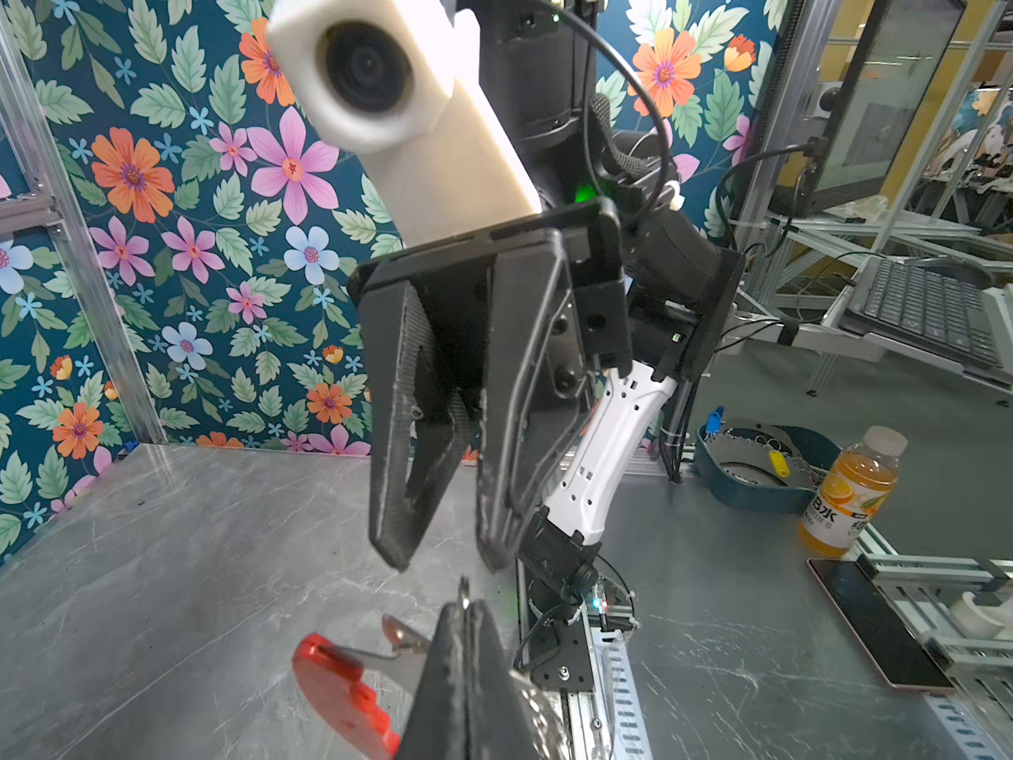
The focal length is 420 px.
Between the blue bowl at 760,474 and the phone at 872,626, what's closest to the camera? The phone.
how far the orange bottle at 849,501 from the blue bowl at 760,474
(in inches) 6.4 inches.
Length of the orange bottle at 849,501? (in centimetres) 20.2 centimetres.
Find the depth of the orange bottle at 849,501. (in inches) 23.3 inches.
